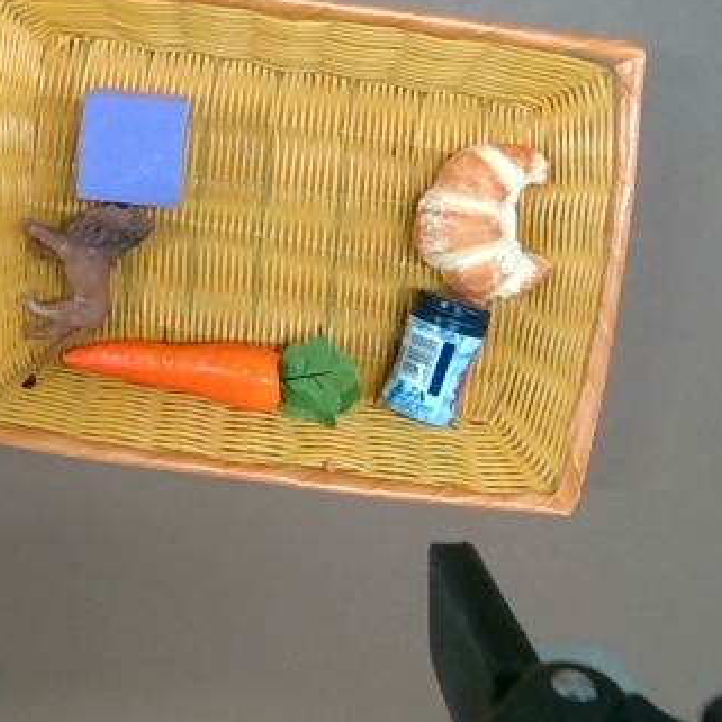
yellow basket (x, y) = (x=298, y=1)
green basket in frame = No.
